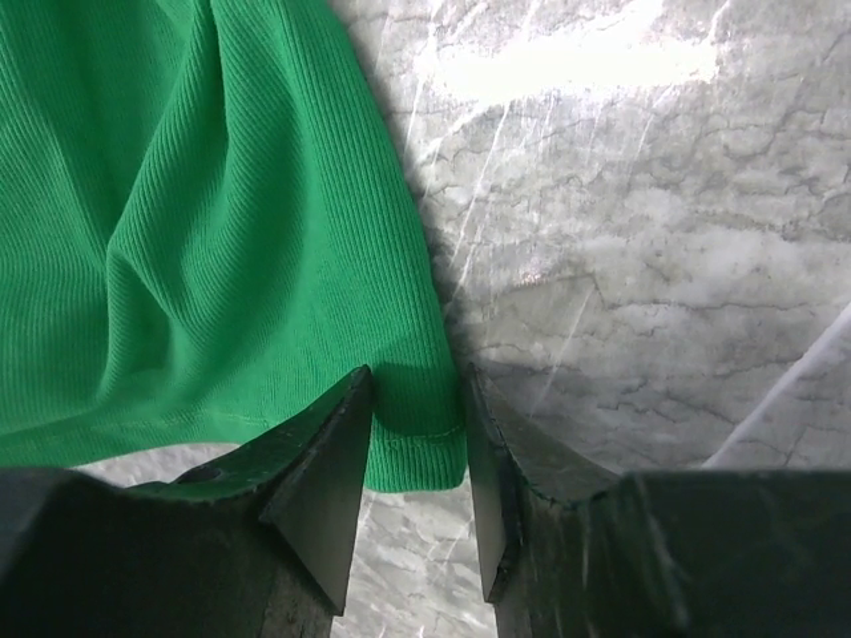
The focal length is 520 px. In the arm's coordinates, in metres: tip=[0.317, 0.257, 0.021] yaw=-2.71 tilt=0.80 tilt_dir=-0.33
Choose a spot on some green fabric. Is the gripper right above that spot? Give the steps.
Green fabric: pixel (214, 246)
Going straight down, the gripper lands at: (417, 381)
Error right in the picture: about -0.066 m
Error up in the picture: about 0.034 m
Picture right, in the arm's axes = (cos(yaw), sin(yaw)) = (cos(-2.71), sin(-2.71)) = (-0.908, -0.418)
Picture up, in the arm's axes = (-sin(yaw), cos(yaw)) = (0.418, -0.908)
Move = error right * picture right + error up * picture up = -0.066 * (-0.908, -0.418) + 0.034 * (0.418, -0.908) = (0.074, -0.003) m
Target = tip + move = (0.317, 0.257) + (0.074, -0.003) = (0.391, 0.254) m
Length of the move = sqrt(0.074^2 + (-0.003)^2) = 0.074 m
Lined up (within 0.02 m)? 0.074 >= 0.02, so no
